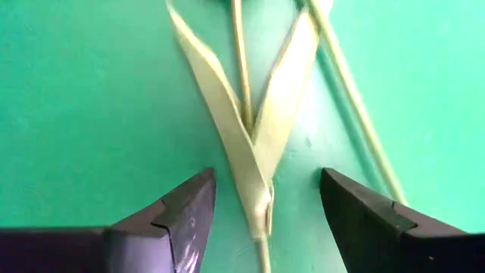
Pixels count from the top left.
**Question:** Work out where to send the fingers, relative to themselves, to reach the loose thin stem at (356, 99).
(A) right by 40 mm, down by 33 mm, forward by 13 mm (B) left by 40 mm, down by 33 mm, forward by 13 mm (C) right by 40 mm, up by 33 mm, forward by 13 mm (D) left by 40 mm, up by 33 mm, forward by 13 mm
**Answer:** C

